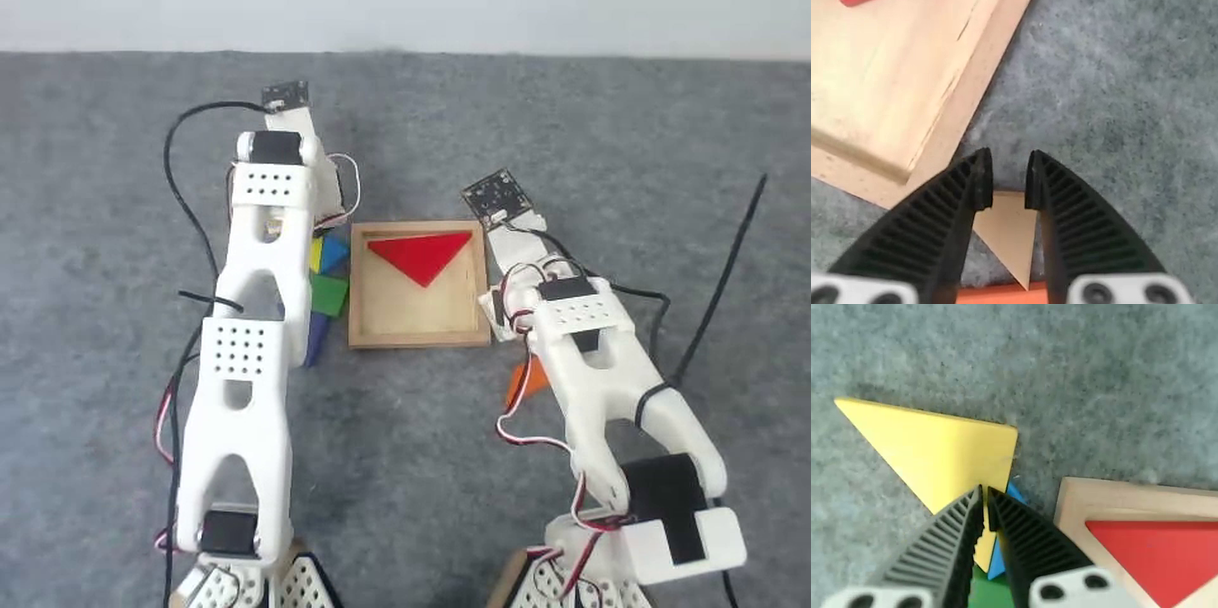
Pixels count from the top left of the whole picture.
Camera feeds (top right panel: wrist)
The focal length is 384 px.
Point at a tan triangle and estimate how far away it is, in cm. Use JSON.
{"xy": [1008, 224], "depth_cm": 14.1}
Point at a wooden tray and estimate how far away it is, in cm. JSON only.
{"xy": [870, 85], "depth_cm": 13.9}
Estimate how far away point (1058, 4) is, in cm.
14.8
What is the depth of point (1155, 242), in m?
0.15
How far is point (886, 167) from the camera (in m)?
0.14
